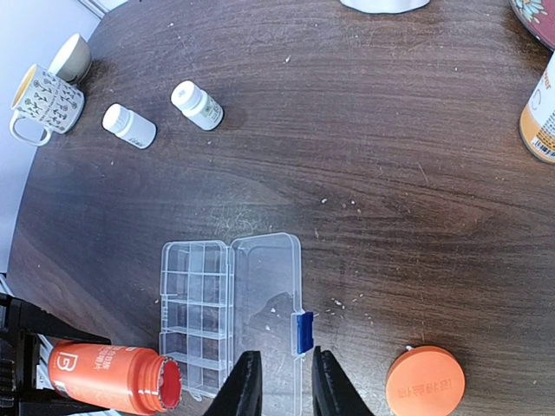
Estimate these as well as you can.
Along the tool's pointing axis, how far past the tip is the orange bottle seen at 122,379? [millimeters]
About 30 millimeters.
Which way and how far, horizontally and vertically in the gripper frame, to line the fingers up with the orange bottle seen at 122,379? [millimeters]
107 millimeters left, then 79 millimeters down.
